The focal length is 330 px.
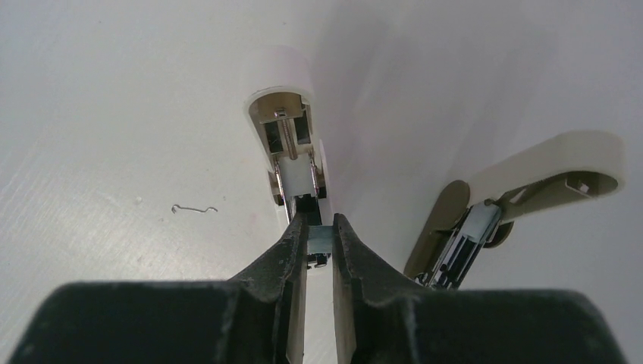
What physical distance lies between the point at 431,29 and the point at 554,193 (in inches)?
3.69

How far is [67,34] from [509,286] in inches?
10.04

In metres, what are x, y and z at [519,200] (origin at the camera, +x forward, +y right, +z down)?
(0.137, 0.082, 0.008)

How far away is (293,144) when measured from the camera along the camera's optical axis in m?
0.12

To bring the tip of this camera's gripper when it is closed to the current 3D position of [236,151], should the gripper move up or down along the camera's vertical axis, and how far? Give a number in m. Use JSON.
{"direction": "up", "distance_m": 0.032}

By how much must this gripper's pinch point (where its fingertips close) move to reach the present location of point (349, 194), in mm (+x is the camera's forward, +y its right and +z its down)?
(17, 15, -11)

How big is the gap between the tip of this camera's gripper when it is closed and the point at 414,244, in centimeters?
5.7

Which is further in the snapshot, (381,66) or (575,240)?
(575,240)

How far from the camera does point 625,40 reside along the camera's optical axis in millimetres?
165

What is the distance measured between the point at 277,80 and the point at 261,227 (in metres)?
0.09

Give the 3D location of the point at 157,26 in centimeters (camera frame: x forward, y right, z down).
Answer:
(14.8, -7.7, -7.1)

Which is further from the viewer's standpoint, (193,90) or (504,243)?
(504,243)

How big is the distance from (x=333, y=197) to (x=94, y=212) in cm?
11.8

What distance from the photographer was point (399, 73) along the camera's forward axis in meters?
0.16

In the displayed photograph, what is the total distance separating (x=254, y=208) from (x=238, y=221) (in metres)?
0.01

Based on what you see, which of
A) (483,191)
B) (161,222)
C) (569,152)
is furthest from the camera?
(161,222)

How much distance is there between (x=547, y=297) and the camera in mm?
33

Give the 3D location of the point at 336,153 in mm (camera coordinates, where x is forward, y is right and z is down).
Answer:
(163, 6, -14)

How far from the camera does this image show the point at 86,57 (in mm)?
148

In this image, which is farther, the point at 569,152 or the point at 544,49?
the point at 544,49

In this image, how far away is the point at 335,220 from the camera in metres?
0.13

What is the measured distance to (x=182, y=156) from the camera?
6.20 inches

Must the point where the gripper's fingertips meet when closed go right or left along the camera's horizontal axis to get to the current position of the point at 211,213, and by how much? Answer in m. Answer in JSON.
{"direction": "left", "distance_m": 0.054}

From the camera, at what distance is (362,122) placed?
0.16m

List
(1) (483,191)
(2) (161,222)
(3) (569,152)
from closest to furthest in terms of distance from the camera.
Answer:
1. (3) (569,152)
2. (1) (483,191)
3. (2) (161,222)

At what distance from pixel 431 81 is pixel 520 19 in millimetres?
54

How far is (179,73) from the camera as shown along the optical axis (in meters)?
0.15
